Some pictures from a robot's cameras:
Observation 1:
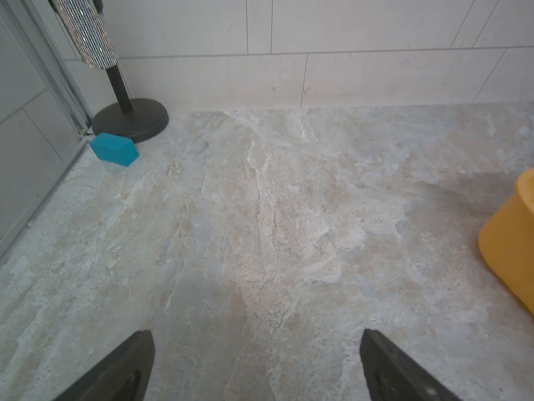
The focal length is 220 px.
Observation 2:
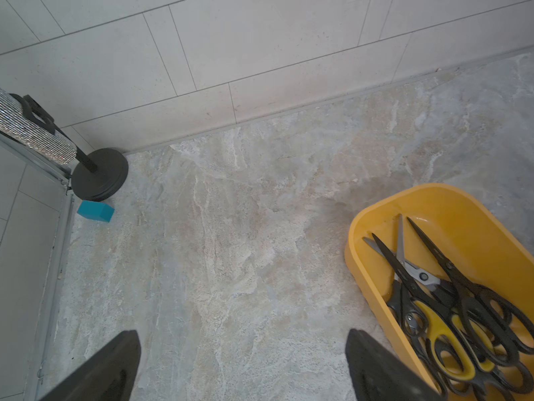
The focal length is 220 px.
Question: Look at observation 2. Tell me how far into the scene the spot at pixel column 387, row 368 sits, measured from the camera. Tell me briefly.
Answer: Depth: 6.9 centimeters.

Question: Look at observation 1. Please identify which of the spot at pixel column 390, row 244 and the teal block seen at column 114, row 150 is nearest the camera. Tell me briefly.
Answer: Closer: the spot at pixel column 390, row 244

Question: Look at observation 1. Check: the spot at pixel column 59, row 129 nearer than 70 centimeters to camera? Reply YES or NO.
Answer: YES

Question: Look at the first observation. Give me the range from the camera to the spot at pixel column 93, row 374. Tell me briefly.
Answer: I'd say 6.4 centimeters.

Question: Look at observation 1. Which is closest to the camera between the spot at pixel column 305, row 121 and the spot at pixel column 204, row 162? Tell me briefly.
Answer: The spot at pixel column 204, row 162 sits closer.

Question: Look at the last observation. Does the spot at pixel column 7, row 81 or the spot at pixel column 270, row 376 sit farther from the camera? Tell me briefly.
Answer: the spot at pixel column 7, row 81

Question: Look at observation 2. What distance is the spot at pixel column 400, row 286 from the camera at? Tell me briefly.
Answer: Depth: 30.5 centimeters.

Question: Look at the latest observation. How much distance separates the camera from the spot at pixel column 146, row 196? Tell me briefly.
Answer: It's about 39.4 centimeters away.

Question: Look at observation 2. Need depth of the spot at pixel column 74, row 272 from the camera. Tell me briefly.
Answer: The depth is 34.0 centimeters.

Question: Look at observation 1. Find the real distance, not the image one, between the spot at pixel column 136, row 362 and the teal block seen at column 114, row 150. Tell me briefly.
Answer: About 27.7 centimeters.

